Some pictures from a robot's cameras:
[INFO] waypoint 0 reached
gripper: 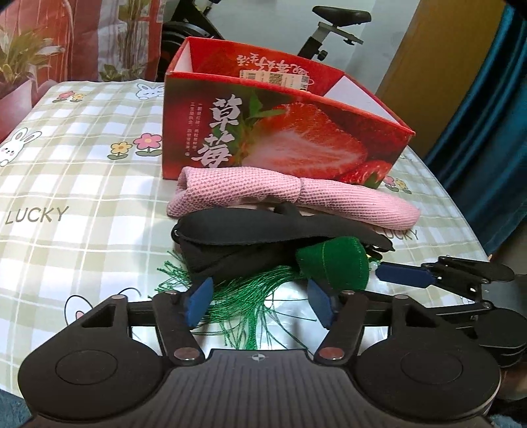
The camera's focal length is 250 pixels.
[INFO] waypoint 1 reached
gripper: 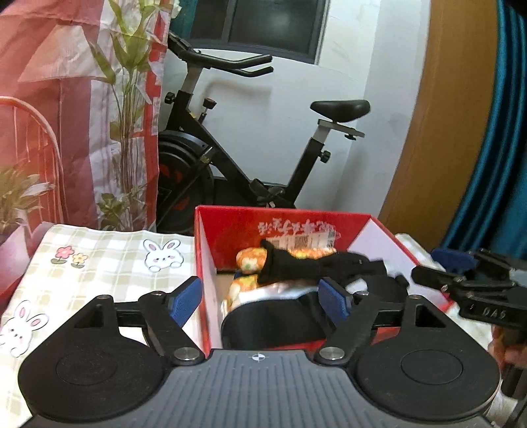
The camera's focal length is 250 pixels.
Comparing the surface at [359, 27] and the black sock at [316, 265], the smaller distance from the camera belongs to the black sock at [316, 265].
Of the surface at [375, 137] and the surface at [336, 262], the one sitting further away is the surface at [375, 137].
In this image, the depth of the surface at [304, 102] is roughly 1139 mm.
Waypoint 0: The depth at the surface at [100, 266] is 187 mm.
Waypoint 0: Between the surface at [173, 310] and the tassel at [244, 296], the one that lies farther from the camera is the tassel at [244, 296].
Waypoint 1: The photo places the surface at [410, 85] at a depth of 665 mm.
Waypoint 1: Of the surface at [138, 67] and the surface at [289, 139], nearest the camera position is the surface at [138, 67].
